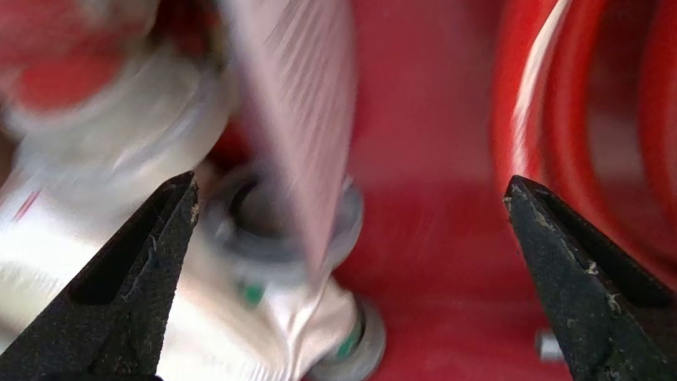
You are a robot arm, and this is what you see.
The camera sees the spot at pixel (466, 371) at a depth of 0.43 metres.
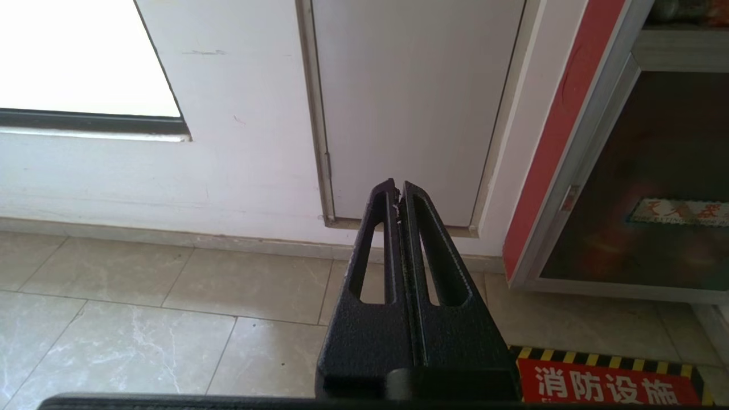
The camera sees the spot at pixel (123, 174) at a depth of 1.34 metres.
